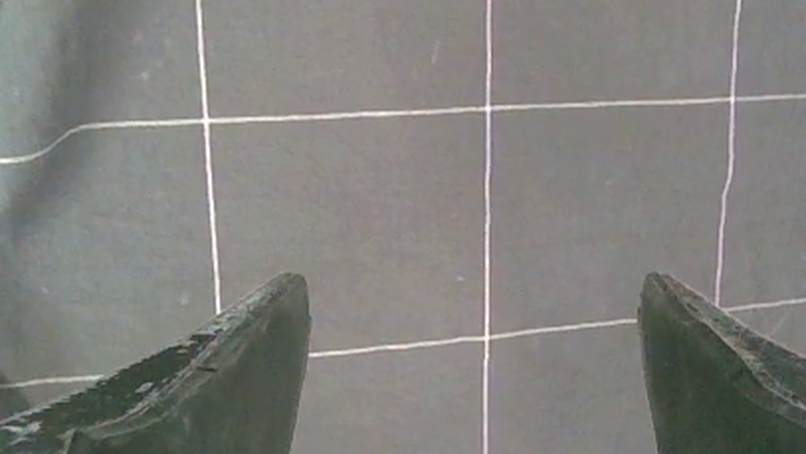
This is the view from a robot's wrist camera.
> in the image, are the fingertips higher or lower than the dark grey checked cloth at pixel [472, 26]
lower
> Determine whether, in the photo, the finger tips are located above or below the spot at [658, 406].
above
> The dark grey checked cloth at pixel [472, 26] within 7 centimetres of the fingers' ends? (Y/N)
N
